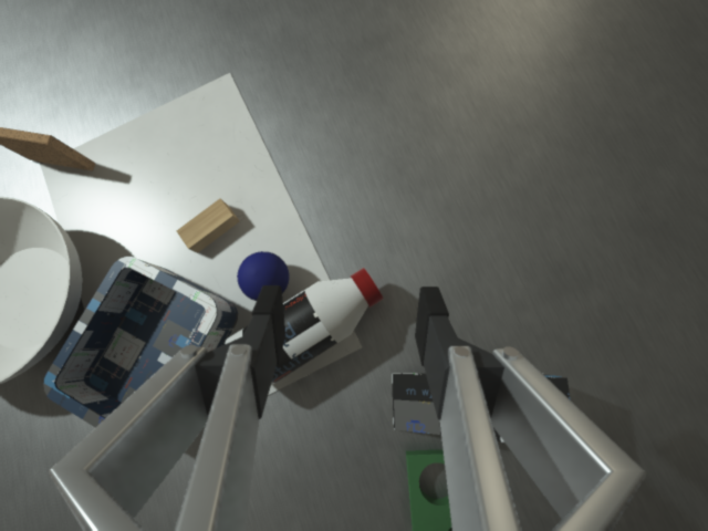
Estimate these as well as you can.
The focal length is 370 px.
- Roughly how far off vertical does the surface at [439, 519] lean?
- 90°
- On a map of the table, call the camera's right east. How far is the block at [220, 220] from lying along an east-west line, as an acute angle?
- 38°
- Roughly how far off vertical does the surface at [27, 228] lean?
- 44°
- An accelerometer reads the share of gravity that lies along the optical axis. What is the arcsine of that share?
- 77°
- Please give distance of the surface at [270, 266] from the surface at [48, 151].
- 0.242 meters
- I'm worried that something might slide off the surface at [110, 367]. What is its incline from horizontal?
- 0°
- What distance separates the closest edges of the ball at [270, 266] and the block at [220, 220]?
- 0.044 meters
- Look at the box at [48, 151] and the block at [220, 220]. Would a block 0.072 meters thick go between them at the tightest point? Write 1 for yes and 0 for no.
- 1
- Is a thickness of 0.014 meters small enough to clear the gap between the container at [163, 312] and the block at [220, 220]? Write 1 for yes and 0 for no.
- 1
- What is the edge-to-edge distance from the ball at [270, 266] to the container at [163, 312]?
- 0.018 meters
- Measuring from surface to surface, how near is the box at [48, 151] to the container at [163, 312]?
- 0.126 meters
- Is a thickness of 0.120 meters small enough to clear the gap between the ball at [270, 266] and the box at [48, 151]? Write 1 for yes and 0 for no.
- 1
